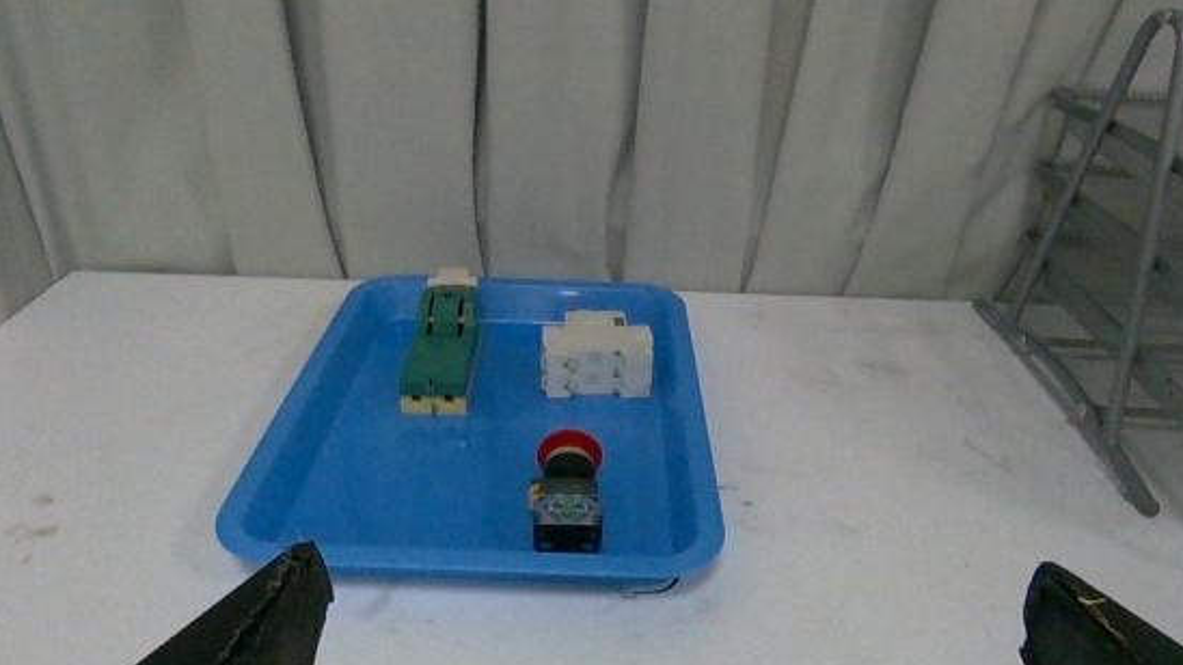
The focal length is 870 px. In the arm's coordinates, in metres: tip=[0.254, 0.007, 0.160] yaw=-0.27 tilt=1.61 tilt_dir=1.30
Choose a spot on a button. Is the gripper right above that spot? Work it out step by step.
Button: pixel (566, 491)
Going straight down, the gripper lands: below the picture
Error right in the picture ~ -0.010 m
Error up in the picture ~ 0.300 m
Picture right, in the arm's axes = (cos(yaw), sin(yaw)) = (cos(-0.27), sin(-0.27)) = (0.964, -0.267)
Picture up, in the arm's axes = (-sin(yaw), cos(yaw)) = (0.267, 0.964)
Move = error right * picture right + error up * picture up = -0.010 * (0.964, -0.267) + 0.300 * (0.267, 0.964) = (0.070, 0.292) m
New position = tip + move = (0.254, 0.007) + (0.070, 0.292) = (0.324, 0.299) m
Distance to move = sqrt(0.070**2 + 0.292**2) = 0.300 m
Lined up (within 0.02 m)? 0.300 >= 0.02, so no
